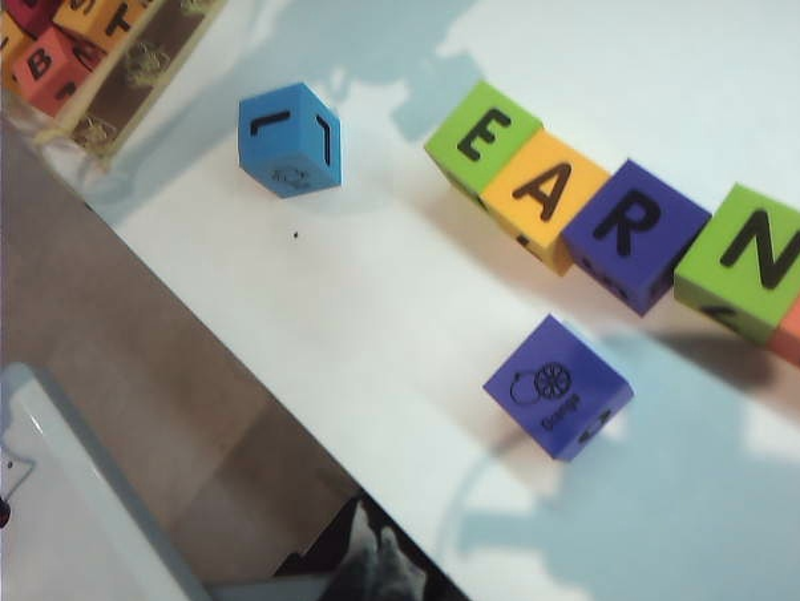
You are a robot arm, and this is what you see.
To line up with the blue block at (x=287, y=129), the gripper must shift left.
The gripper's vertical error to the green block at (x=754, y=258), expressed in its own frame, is 4 cm down.
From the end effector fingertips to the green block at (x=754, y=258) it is 25 cm.
